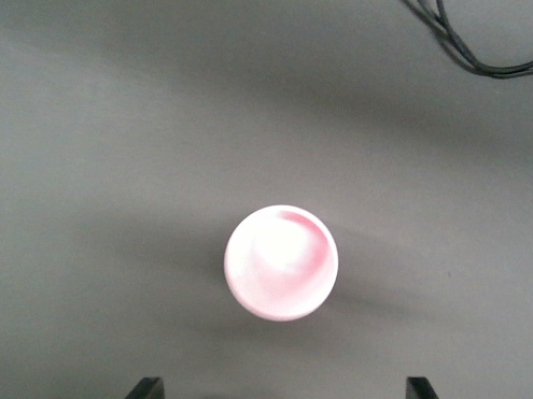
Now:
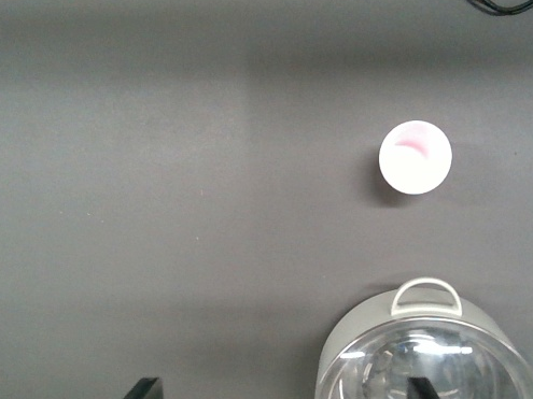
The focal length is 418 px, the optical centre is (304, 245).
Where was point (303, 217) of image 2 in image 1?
[139, 281]
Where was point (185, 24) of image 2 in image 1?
out of view
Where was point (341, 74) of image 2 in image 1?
[235, 95]
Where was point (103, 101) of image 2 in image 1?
out of view
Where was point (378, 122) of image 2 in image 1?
[271, 177]
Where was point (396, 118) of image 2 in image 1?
[297, 180]
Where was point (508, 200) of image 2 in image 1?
[423, 335]
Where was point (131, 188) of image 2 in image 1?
out of view
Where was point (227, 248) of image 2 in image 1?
[31, 295]
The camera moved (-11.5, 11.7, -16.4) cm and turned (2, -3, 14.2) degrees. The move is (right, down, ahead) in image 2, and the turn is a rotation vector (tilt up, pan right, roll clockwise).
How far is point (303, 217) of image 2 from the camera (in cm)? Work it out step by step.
Same point in image 1: (139, 281)
Lens distortion: small
Corrected for the turn = (139, 281) rotated by (-2, 3, -14.2) degrees = (178, 331)
Disparity in x = 178 − 303 = -125 px
Pixels from centre = 178 − 304 = -126 px
Depth = (focal length × move right − pixels from centre × move ahead) ÷ disparity = (418 × (-11.5) − (-126) × (-16.4)) ÷ (-125) = (-4807 − 2066.4) ÷ (-125) = -6873.4 ÷ (-125) = 55.0 cm
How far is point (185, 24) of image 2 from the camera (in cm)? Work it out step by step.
Same point in image 1: out of view, so can't triangulate
Depth by eye ≈ 53.7 cm
